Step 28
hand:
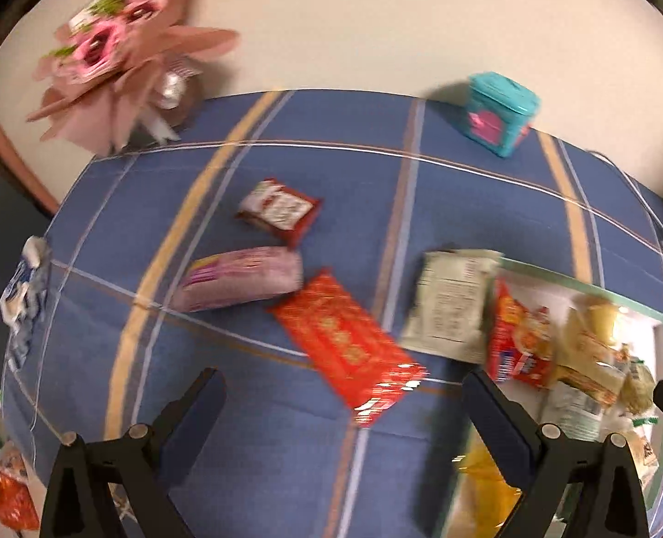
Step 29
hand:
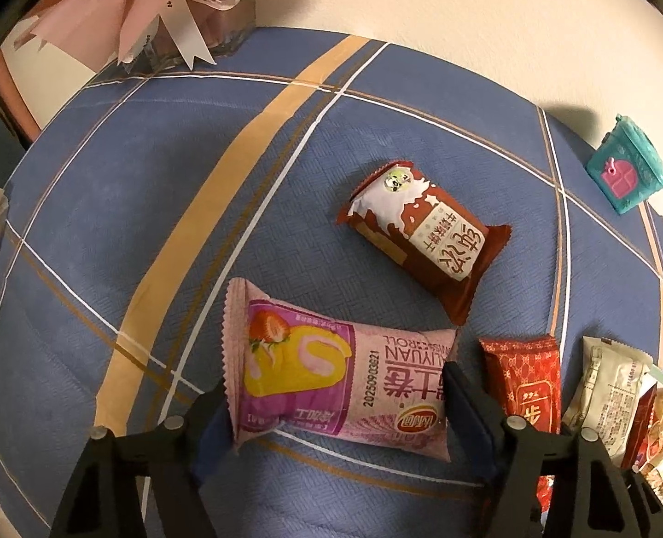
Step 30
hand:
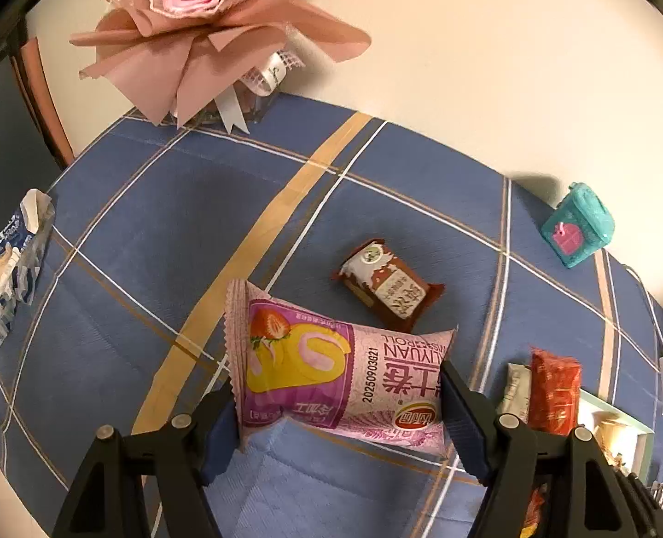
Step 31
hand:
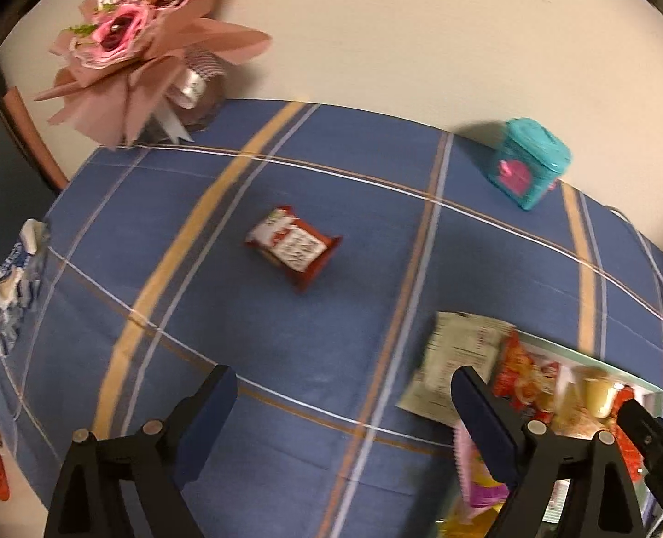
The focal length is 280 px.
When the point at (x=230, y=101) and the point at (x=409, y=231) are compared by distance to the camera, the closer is the point at (x=409, y=231).
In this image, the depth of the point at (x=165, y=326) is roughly two hundred twenty-six millimetres.
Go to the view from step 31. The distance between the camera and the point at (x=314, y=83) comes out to three hundred sixty-six millimetres.
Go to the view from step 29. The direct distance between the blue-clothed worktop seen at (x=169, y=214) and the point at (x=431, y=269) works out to one hundred fifty-two millimetres.
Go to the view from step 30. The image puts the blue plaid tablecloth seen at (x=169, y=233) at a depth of two hundred forty-nine millimetres.
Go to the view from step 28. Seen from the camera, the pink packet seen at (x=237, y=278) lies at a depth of one hundred ninety-seven millimetres.
